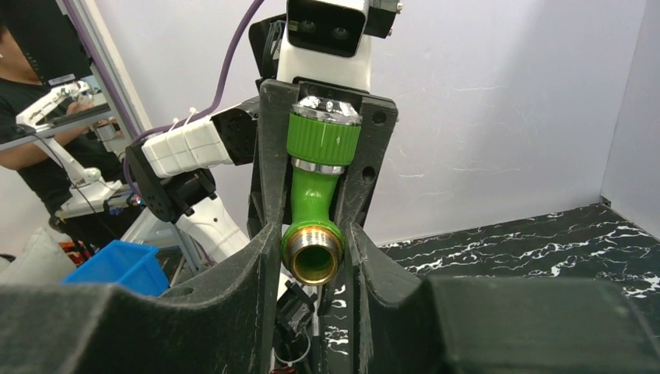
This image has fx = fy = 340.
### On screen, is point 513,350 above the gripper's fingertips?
No.

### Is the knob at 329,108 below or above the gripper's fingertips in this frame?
Above.

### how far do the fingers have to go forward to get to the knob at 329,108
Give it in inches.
2.1 in.

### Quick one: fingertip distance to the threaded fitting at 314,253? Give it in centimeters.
1.2 cm.

